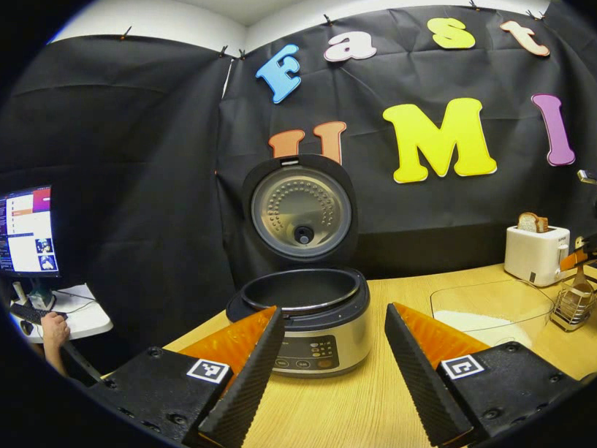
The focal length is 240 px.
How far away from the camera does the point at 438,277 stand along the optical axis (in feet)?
2.068

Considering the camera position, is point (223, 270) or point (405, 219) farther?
point (223, 270)

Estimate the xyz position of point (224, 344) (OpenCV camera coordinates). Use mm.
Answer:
(-40, 68, 98)

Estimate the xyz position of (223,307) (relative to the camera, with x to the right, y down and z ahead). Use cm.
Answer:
(-35.0, 42.6, 95.6)

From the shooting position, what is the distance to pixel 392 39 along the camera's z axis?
571mm

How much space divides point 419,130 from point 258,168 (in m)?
0.537

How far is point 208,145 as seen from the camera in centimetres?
96.2

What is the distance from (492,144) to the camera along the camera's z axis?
47.8 centimetres

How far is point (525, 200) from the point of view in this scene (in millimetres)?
452

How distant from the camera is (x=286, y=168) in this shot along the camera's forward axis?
15.80 inches

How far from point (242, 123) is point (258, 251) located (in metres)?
0.652

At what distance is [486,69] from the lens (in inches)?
16.02

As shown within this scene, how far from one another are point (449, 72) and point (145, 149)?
3.940ft

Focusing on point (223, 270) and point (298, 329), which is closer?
point (298, 329)

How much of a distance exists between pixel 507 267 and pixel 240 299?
72.9 centimetres

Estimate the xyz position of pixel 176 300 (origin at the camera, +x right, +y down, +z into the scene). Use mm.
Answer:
(-522, 360, 828)

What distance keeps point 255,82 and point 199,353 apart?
1.217 meters

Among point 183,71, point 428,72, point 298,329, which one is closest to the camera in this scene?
point 298,329

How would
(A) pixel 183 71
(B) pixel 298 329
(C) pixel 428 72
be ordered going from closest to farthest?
(B) pixel 298 329 < (C) pixel 428 72 < (A) pixel 183 71

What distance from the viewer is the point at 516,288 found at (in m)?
0.374

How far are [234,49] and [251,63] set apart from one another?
259mm

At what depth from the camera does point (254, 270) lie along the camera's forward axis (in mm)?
969

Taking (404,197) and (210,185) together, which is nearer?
(404,197)
